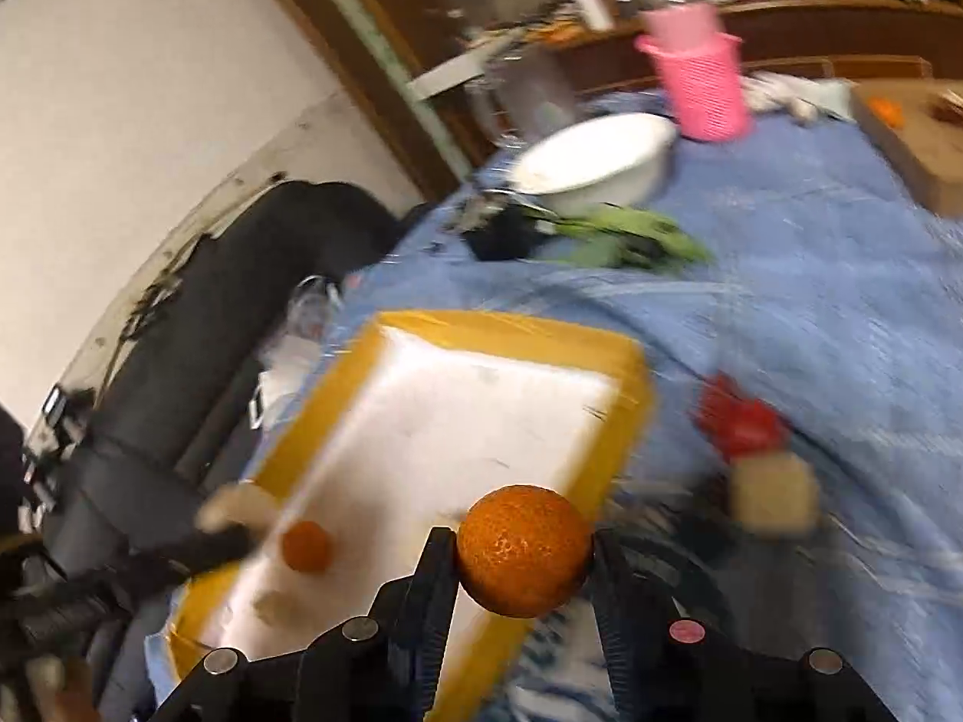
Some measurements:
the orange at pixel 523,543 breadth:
32 millimetres
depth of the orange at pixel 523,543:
106 millimetres
